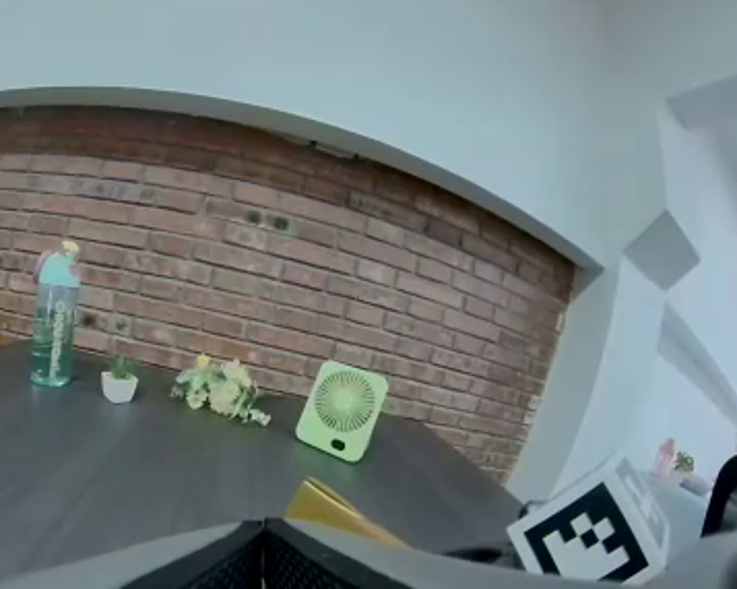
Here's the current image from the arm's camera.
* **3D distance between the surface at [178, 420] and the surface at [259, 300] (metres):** 0.42
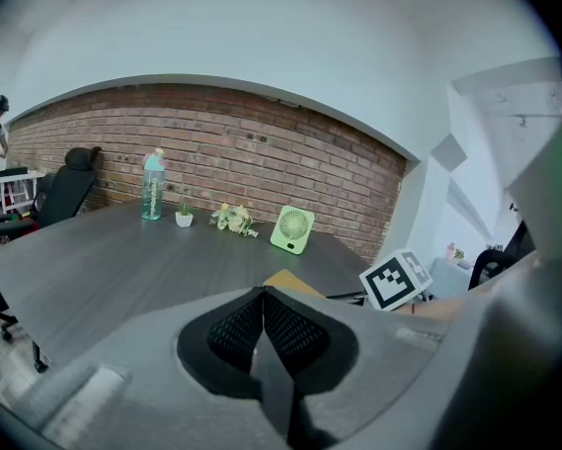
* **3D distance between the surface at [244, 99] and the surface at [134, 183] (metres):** 0.83
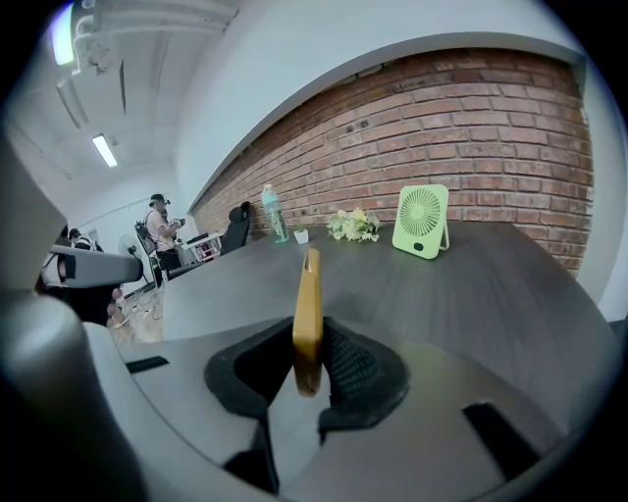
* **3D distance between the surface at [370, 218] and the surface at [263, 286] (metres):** 0.44
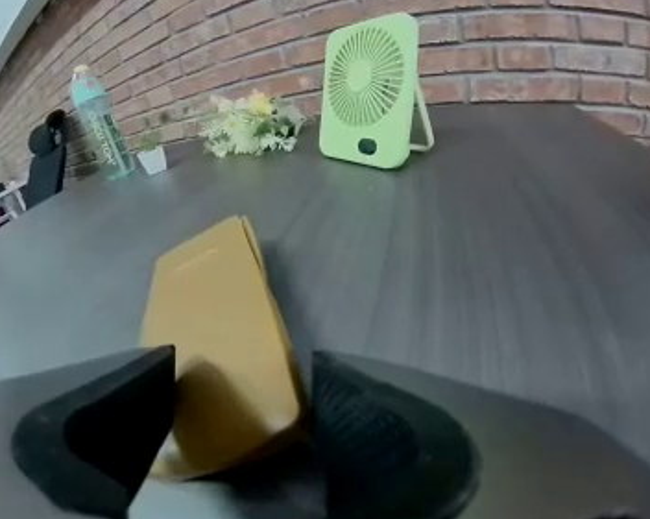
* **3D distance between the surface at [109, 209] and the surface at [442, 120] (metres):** 0.57
